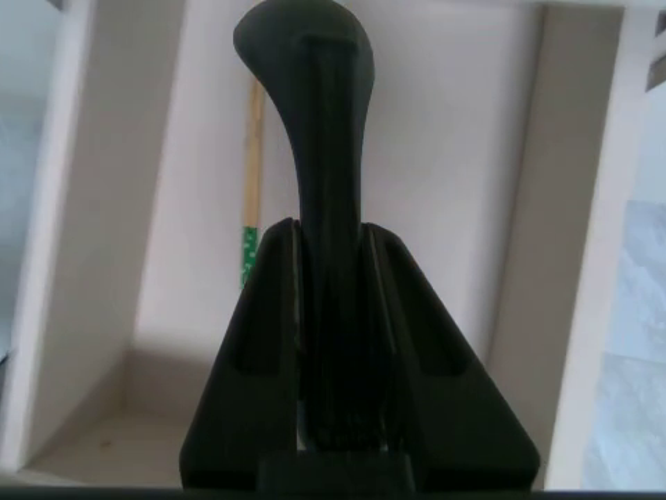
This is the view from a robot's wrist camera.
(1) The point at column 157, row 335 and the point at column 608, row 47: which one is nearer to the camera?
Solution: point at column 608, row 47
(2) How far does the point at column 508, row 189 lie from the point of view of this shot? Use centimeters.
Solution: 41.5
(3) dist the point at column 655, row 471 to the point at column 81, row 403? Use centimeters.
Solution: 86.0
(4) 80 centimeters — is the point at column 81, row 403 closer than that to the camera? Answer yes or no.
Solution: yes
(5) Tell me the distance from the viewpoint to the point at column 17, row 236. Use centimeters.
Solution: 84.1
(6) Quick one: how much further out is the point at column 655, row 471 than the point at column 176, row 329? Use centimeters.
Solution: 34.4
